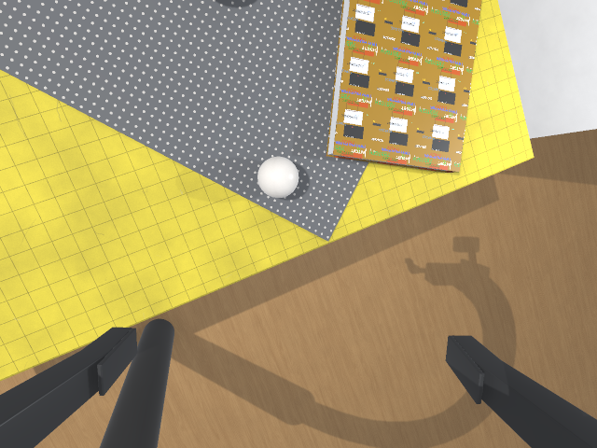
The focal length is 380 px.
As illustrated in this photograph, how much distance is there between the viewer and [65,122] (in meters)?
0.363

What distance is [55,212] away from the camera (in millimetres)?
368

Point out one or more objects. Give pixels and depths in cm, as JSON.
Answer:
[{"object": "ball", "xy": [278, 176], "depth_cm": 37.5}, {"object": "book", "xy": [403, 82], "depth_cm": 42.1}]

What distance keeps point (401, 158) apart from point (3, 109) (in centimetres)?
39.6

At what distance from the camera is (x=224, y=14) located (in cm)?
38.8

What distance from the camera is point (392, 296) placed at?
4.371 ft

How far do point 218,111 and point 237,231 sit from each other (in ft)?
0.416

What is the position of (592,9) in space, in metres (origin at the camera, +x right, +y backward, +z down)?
(0.418, -0.542, -0.304)

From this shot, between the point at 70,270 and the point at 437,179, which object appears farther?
the point at 437,179

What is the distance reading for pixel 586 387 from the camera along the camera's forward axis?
1611 millimetres

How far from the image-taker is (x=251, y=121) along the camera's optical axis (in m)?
0.405

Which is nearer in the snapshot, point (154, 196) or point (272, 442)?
point (154, 196)

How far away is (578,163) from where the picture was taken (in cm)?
149.1

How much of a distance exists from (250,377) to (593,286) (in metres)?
1.432

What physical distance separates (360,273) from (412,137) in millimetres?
906

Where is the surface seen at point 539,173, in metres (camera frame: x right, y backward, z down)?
(0.915, -1.446, -0.193)

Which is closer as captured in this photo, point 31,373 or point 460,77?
point 460,77

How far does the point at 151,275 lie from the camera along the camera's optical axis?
1.299 ft
